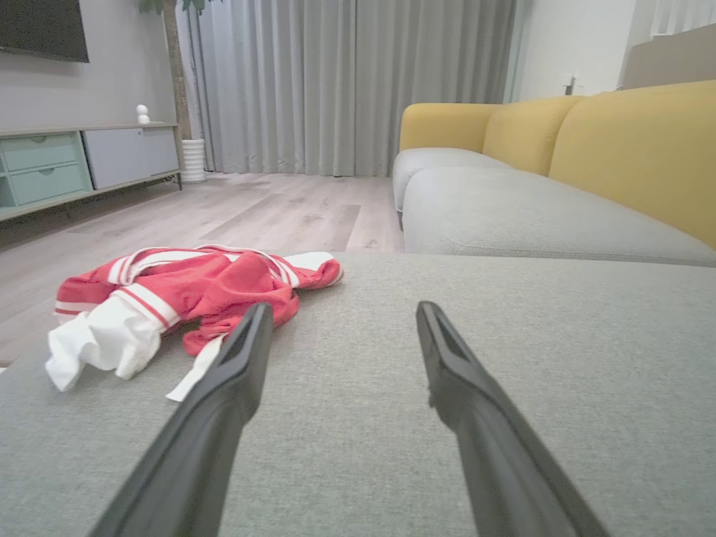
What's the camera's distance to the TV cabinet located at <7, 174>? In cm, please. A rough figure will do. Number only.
149
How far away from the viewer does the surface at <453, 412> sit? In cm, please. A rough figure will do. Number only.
8
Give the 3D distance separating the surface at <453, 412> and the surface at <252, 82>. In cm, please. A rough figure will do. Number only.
406
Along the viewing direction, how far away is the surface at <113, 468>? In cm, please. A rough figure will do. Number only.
19
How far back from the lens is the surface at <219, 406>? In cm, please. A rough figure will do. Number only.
7
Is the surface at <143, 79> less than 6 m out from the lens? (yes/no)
yes
